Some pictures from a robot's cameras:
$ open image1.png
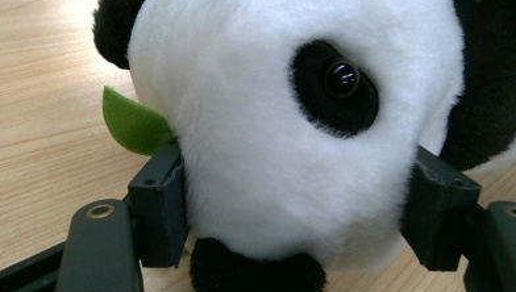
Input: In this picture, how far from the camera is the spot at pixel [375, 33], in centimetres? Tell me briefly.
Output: 8.2 cm.
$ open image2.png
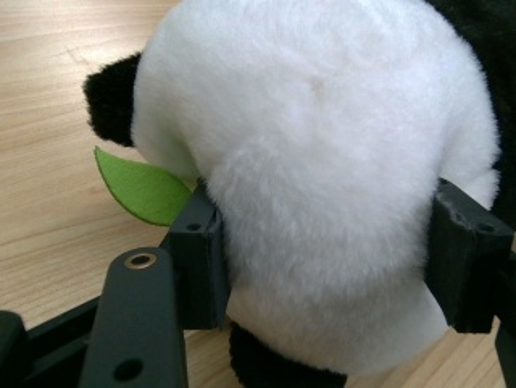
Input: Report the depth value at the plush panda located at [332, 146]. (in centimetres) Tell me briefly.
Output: 7.6 cm or so.
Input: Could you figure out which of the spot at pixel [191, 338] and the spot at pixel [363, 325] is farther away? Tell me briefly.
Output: Looks like the spot at pixel [191, 338].
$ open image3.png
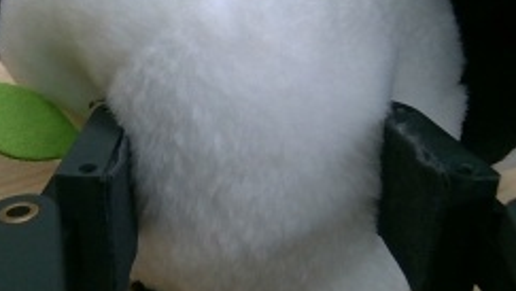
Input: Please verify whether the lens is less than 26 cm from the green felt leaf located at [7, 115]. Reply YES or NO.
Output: YES
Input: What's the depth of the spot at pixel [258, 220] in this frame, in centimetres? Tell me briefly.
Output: The camera is 9.8 cm from the spot at pixel [258, 220].
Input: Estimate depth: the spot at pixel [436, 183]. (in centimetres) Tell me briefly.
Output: Estimated at 7.5 cm.
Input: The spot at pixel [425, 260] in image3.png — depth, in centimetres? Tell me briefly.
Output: 7.8 cm.
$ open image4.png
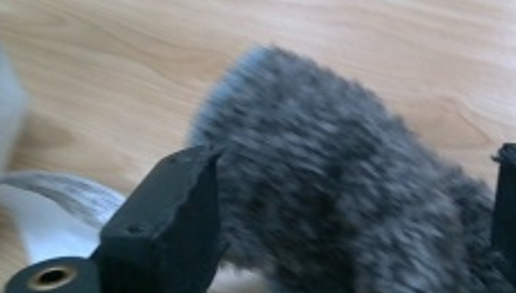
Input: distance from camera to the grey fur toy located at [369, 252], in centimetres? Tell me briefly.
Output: Its depth is about 9.3 cm.
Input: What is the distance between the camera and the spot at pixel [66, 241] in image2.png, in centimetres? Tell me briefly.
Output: I'd estimate 15.2 cm.
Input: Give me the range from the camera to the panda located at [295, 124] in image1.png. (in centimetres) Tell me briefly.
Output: Roughly 7.9 cm from the viewpoint.
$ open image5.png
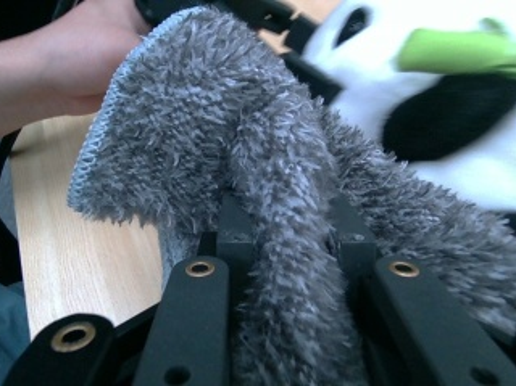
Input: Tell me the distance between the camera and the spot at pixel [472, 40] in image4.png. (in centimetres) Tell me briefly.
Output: Its depth is about 21.3 cm.
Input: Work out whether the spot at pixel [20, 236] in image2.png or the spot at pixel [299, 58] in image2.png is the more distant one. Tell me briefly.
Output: The spot at pixel [20, 236] in image2.png is farther.
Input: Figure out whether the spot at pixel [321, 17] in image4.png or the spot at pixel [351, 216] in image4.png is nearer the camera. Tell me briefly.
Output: The spot at pixel [351, 216] in image4.png is nearer.
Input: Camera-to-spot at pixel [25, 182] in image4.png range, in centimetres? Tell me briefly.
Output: Looks like 19.3 cm.
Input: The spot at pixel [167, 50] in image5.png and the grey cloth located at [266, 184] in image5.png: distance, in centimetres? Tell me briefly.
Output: I'd say 5.0 cm.
